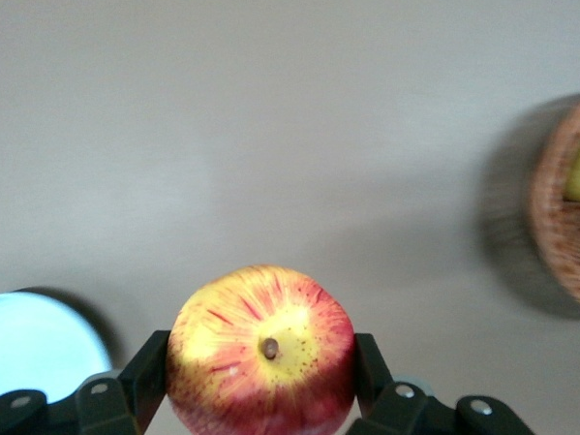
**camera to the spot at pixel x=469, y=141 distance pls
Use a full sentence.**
The spot at pixel x=469, y=141 is at a depth of 40.7 cm.

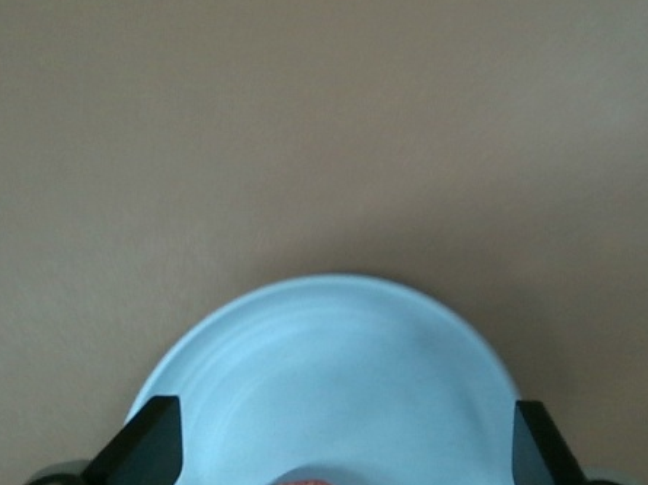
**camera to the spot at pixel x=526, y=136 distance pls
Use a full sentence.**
The spot at pixel x=526, y=136 is at a depth of 30.6 cm.

